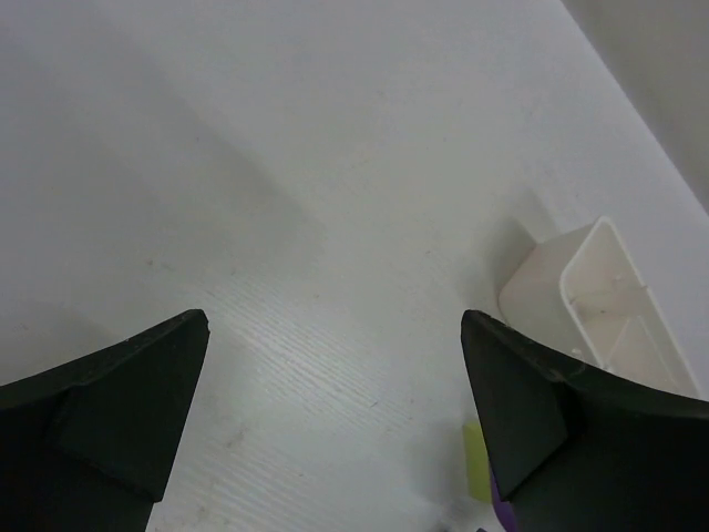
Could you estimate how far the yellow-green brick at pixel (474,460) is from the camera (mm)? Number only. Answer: 292
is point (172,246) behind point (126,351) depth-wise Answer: yes
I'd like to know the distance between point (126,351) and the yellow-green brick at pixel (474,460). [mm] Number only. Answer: 257
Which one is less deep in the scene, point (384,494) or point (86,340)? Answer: point (86,340)
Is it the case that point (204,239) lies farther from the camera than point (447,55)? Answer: no
